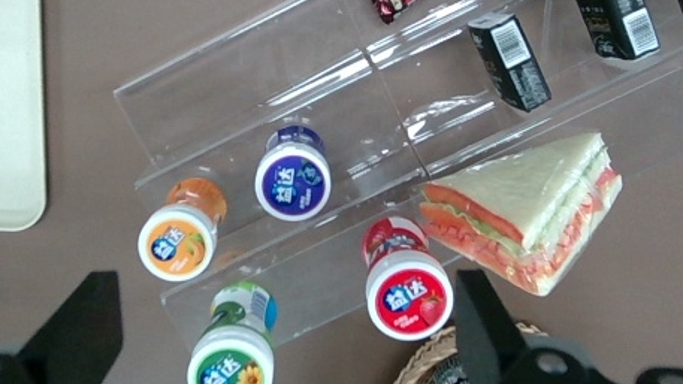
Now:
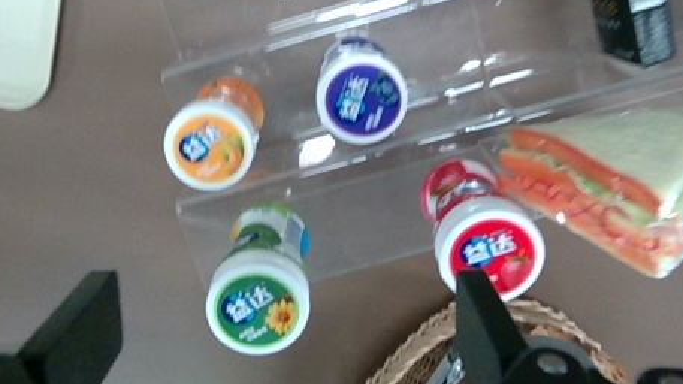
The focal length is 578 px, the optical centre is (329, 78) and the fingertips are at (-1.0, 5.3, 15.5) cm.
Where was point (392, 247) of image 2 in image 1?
[348, 300]
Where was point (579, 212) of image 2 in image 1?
[480, 249]
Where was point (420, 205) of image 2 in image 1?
[362, 261]
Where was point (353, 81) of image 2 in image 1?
[282, 172]
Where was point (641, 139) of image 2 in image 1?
[520, 180]
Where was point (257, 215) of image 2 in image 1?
[227, 295]
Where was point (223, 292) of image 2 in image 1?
[199, 367]
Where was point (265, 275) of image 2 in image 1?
[231, 347]
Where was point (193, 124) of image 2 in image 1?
[159, 230]
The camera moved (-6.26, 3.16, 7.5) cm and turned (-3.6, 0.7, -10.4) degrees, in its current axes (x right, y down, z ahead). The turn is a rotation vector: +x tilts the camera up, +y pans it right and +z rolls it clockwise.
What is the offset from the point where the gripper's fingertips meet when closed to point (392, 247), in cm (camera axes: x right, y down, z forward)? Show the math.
Match in image 1: (348, 300)
Lens distortion: small
Without the rotation = (348, 300) rotated by (3.6, -0.7, 10.4) degrees = (304, 259)
Parallax in x = 304 - 392 = -88 px
Pixels from centre = 304 - 329 = -25 px
Depth = (focal length * move right - pixels from centre * move ahead) / parallax = (578 * (-6.26) - (-25) * 7.5) / (-88) = (-3618.28 - (-187.5)) / (-88) = -3430.78 / (-88) = 39.0 cm
Right of the camera = (x - centre x) * depth / focal length = (392 - 329) * 39.0 / 578 = 4.3 cm
Down from the camera = (y - centre y) * depth / focal length = (247 - 78) * 39.0 / 578 = 11.4 cm
Offset = (right, down, depth) - fingertips = (4.3, 11.4, 39.0) - (-1.0, 5.3, 15.5) = (5.3, 6.1, 23.5) cm
Is that point where the fingertips would close? no
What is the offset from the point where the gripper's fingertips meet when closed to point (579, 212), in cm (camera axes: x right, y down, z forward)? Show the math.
Match in image 1: (480, 249)
Lens distortion: small
Without the rotation = (480, 249) rotated by (3.6, -0.7, 10.4) degrees = (441, 233)
Parallax in x = 441 - 579 = -138 px
Pixels from centre = 441 - 329 = 112 px
Depth = (focal length * move right - pixels from centre * move ahead) / parallax = (578 * (-6.26) - 112 * 7.5) / (-138) = (-3618.28 - 840) / (-138) = -4458.28 / (-138) = 32.3 cm
Right of the camera ≈ 14.1 cm
Down from the camera ≈ 7.6 cm
Offset = (right, down, depth) - fingertips = (14.1, 7.6, 32.3) - (-1.0, 5.3, 15.5) = (15.1, 2.3, 16.8) cm
Is that point where the fingertips would close? no
